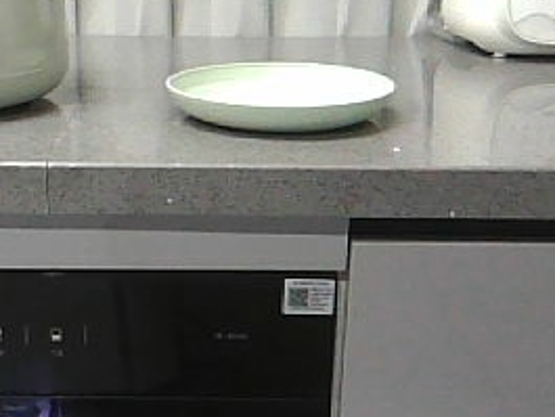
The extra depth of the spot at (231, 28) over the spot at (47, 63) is 47.7 cm.
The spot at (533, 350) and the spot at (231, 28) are 69.3 cm apart.
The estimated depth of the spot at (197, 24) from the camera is 138.3 cm.
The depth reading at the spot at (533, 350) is 83.7 cm.
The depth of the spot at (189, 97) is 86.0 cm.
